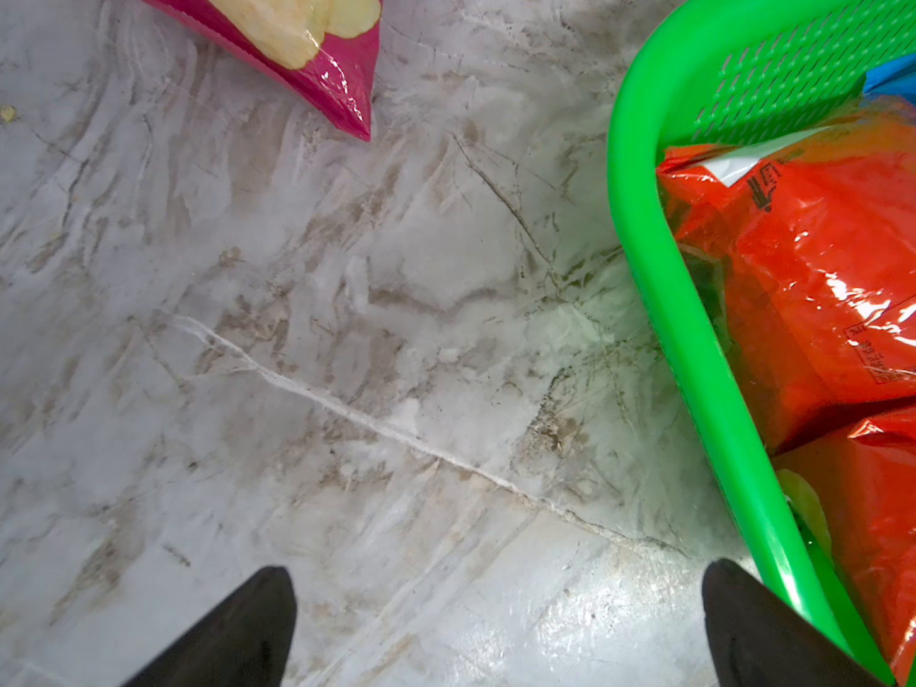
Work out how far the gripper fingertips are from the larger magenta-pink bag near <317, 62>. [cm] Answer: 21.3 cm in a straight line.
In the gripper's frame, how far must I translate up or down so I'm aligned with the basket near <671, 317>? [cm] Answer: The TCP, moving up or down in the gripper frame to center on the basket near <671, 317>, needs to go 3.4 cm up.
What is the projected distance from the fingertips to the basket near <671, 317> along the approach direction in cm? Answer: Looks like 6.2 cm.
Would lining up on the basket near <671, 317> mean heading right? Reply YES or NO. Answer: YES.
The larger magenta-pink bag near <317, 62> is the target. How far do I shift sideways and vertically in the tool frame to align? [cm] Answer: Move the gripper 8.1 cm left and 10.8 cm up.
